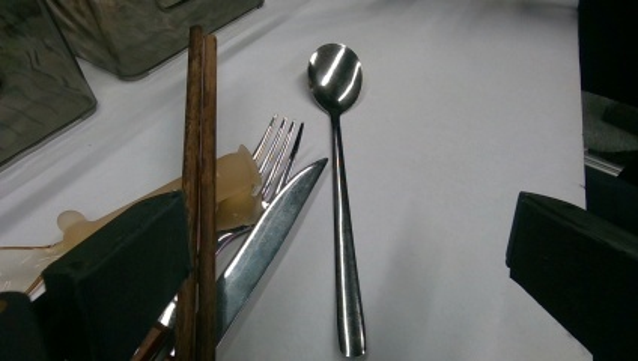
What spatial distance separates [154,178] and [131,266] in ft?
0.359

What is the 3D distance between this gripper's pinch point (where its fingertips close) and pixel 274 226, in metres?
0.045

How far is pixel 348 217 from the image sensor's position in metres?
0.155

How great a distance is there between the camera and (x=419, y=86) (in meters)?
0.232

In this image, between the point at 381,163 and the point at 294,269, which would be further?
the point at 381,163

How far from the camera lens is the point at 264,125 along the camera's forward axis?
19.1cm

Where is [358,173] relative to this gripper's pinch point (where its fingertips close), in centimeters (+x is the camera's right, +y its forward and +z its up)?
(1.2, 6.1, 1.1)

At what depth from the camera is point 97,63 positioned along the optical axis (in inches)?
8.06

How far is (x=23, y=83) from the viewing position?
0.477ft

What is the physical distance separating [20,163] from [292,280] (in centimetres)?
14.5

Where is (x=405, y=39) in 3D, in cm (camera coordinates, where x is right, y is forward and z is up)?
(7.3, 27.3, 11.8)

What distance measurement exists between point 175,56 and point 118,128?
74 mm

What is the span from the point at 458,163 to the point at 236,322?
14.3cm

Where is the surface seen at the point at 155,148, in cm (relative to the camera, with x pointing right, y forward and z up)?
(-8.6, 17.2, 1.7)

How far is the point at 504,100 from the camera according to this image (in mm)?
232

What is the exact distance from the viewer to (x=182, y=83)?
0.207 meters

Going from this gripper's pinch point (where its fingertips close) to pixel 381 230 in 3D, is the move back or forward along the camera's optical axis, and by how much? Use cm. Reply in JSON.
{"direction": "forward", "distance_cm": 4.0}

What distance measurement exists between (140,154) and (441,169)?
0.162 m

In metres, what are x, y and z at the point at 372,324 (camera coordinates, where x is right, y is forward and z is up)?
(0.021, 0.126, -0.056)

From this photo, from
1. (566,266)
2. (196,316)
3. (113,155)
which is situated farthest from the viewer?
(113,155)

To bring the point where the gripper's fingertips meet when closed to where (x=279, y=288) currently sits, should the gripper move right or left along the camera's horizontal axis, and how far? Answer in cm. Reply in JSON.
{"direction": "left", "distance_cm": 2.6}

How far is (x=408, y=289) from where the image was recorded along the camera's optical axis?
137 millimetres

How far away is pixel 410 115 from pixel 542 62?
0.508 ft

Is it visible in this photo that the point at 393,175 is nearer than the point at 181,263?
No

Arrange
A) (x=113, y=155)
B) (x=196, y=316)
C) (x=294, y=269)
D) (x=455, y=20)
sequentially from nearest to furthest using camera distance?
1. (x=196, y=316)
2. (x=294, y=269)
3. (x=113, y=155)
4. (x=455, y=20)

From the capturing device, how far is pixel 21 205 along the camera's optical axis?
143 mm

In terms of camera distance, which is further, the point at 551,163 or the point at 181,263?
the point at 551,163
